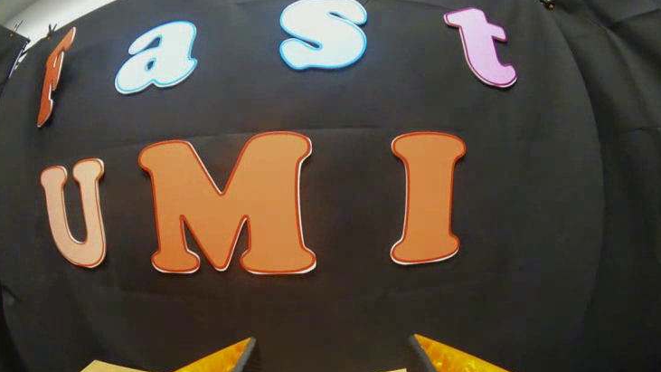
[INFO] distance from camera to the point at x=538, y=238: 58.7 cm
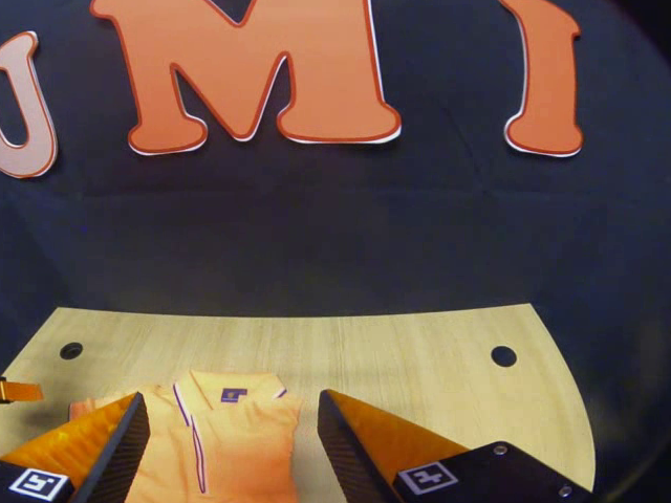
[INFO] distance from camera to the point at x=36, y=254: 49.0 cm
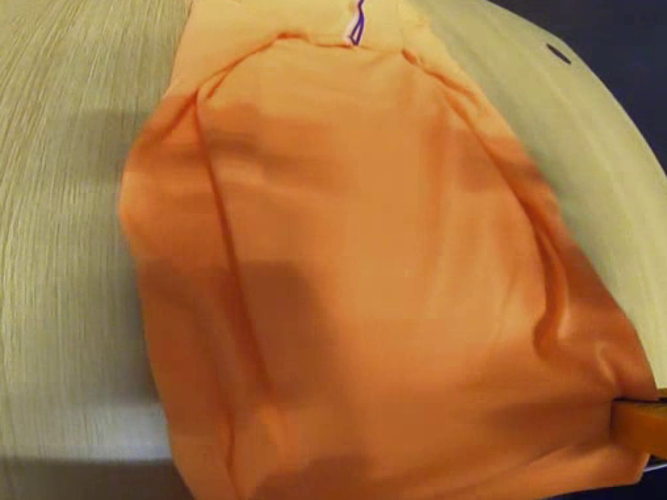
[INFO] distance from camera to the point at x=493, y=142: 26.5 cm
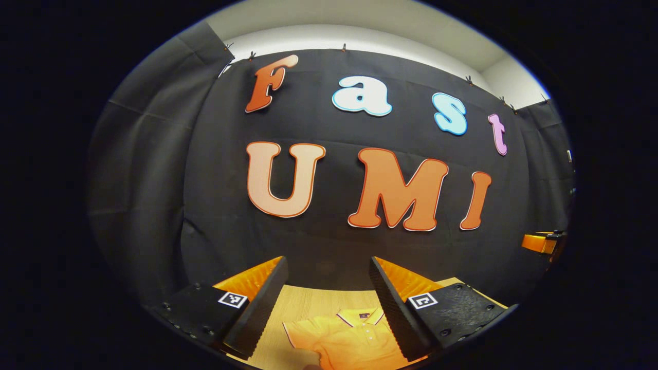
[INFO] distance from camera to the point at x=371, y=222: 57.3 cm
